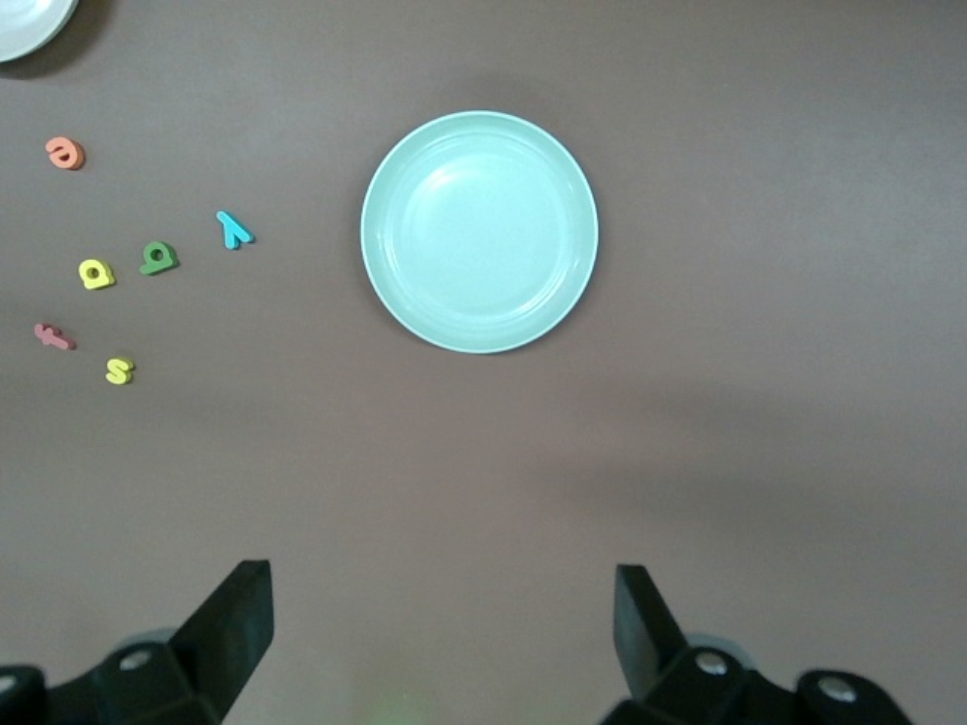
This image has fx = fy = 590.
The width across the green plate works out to 20.0 centimeters.
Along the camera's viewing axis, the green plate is 50.7 centimeters out.
